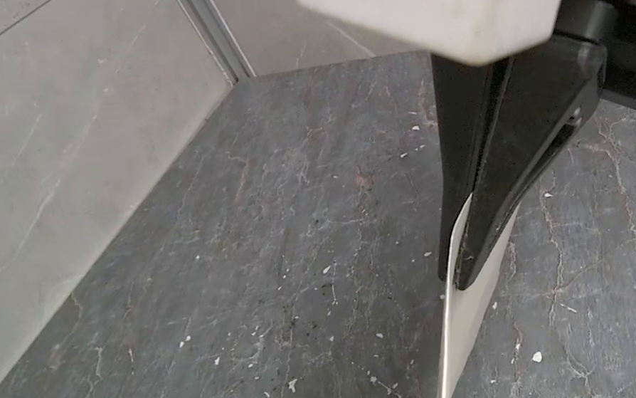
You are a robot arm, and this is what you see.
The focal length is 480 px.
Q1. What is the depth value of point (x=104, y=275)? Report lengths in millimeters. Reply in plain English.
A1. The camera is separated from point (x=104, y=275) by 651 millimeters.

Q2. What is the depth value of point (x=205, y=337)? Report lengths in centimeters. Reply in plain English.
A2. Along the camera's viewing axis, point (x=205, y=337) is 50.1 centimeters out.

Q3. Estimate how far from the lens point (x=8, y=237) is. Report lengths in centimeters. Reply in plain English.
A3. The camera is separated from point (x=8, y=237) by 64.4 centimeters.

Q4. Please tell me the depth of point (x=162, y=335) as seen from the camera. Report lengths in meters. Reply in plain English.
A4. The range from the camera to point (x=162, y=335) is 0.531 meters.

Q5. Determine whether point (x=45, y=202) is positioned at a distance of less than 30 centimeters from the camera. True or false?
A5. false

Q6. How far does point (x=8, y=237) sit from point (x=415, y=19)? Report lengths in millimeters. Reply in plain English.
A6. distance from point (x=415, y=19) to point (x=8, y=237) is roughly 681 millimeters

